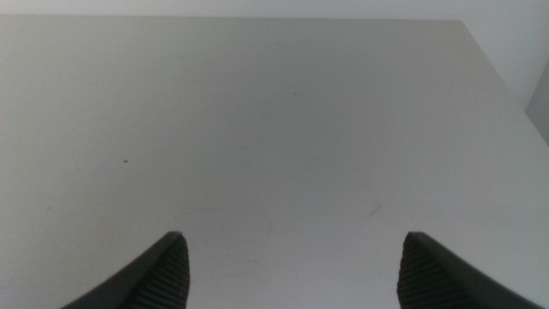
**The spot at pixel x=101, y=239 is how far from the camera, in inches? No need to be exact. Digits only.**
11

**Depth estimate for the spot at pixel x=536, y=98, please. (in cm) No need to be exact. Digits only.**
63

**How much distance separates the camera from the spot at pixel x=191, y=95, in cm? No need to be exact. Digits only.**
43

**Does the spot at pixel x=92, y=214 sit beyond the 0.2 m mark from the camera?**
yes

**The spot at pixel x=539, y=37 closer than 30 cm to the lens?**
no

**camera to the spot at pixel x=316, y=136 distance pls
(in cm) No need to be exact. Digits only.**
37

